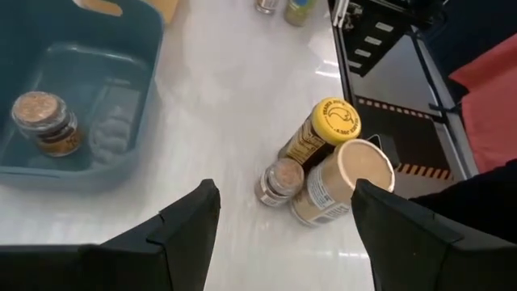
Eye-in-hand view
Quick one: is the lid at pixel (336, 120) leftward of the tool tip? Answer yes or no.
no
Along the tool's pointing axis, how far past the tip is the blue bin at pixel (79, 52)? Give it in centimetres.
23.0 cm or so.
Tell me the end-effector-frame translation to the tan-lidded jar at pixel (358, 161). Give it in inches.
You'd move 2.9 in to the right, 1.3 in down and 4.5 in forward.
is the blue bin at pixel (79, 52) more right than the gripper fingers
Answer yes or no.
no
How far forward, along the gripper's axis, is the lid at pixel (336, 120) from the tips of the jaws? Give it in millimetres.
Looks like 143 mm.
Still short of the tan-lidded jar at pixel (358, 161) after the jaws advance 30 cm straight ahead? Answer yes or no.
no
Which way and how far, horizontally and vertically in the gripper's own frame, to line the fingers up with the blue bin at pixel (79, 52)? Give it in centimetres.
To center the blue bin at pixel (79, 52) on the tool axis, the gripper moves 22.6 cm to the left and 5.7 cm up.
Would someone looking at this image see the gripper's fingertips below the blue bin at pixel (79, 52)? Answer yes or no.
Yes.
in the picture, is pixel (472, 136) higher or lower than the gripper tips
Pixel (472, 136) is higher in the picture.
